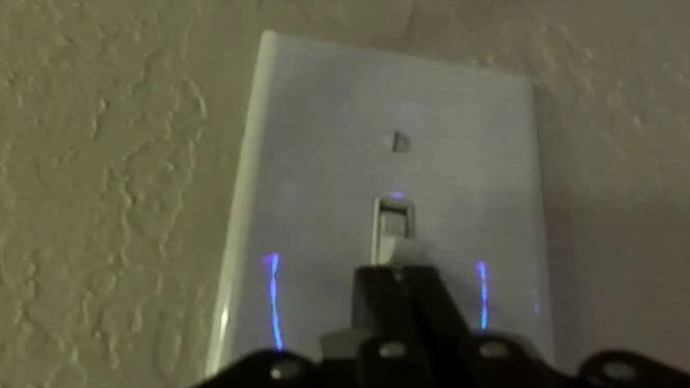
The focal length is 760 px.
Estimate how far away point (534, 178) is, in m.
0.203
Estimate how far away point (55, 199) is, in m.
0.187
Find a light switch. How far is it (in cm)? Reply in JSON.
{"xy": [395, 171], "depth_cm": 19.9}
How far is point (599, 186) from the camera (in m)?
0.207
